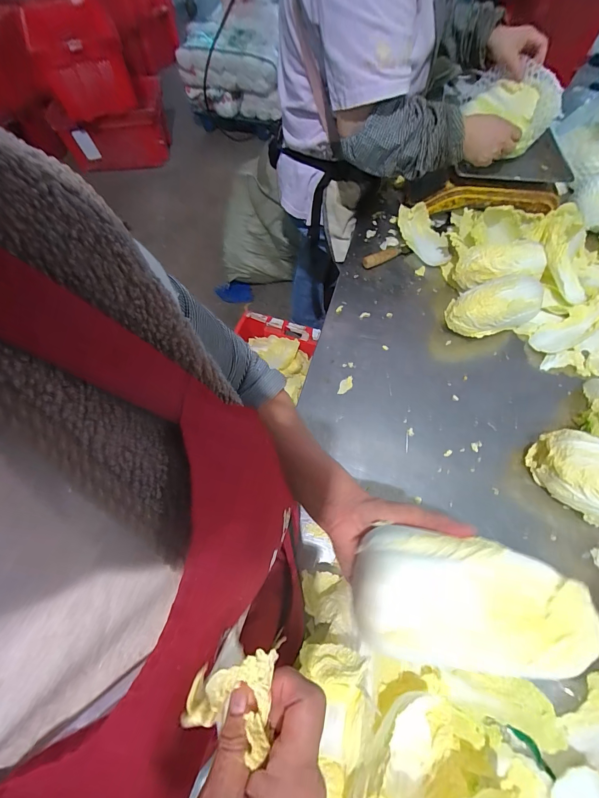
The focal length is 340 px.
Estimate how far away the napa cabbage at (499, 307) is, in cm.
64.3
